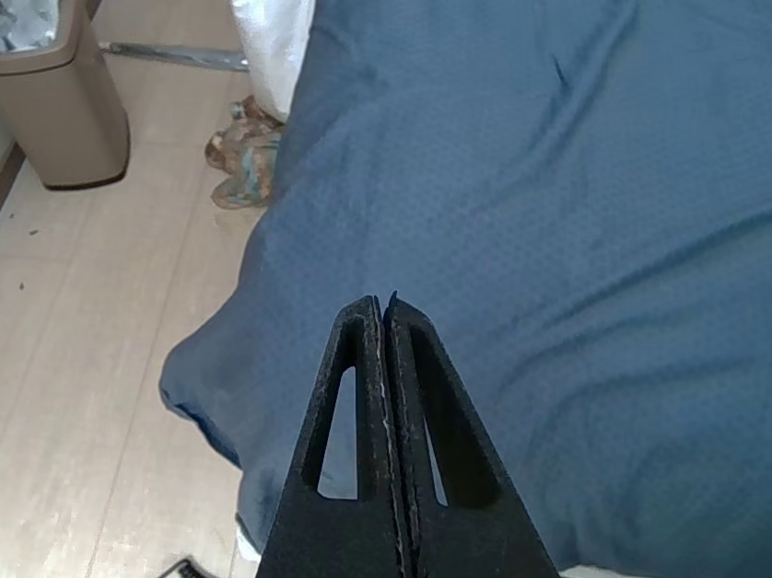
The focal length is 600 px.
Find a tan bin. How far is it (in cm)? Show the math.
Position in the image: (51, 84)
Edges: (0, 111), (109, 72)
Size in pixels = sqrt((109 - 0)^2 + (111 - 72)^2) = 116 px
True size ≈ 22.3 cm
Depth = focal length * true size / size in pixels = 600 * 22.3 / 116 = 115.3 cm
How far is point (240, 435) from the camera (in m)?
0.456
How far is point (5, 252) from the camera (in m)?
1.300
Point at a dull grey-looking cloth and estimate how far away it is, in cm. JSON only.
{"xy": [599, 168], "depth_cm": 41.1}
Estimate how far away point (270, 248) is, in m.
0.401
